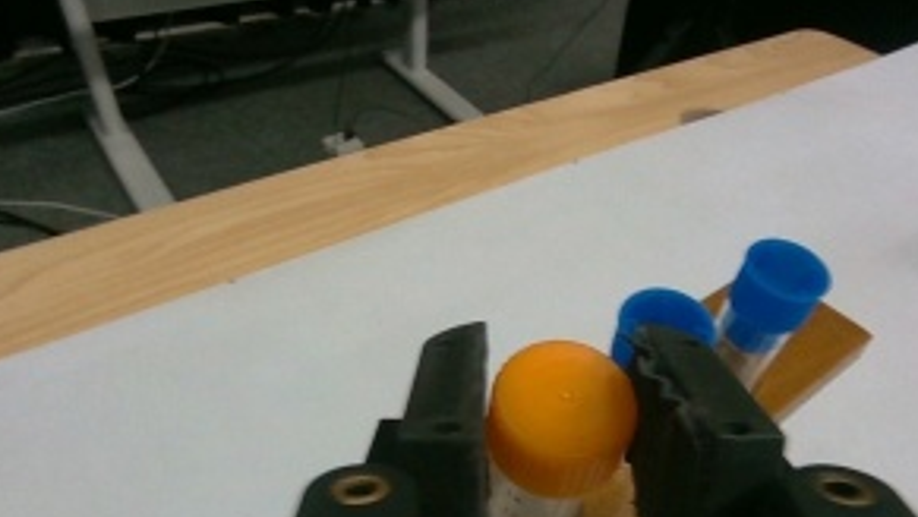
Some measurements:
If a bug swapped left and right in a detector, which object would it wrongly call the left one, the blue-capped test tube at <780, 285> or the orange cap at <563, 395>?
the blue-capped test tube

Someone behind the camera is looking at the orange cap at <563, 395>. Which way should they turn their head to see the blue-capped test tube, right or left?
right

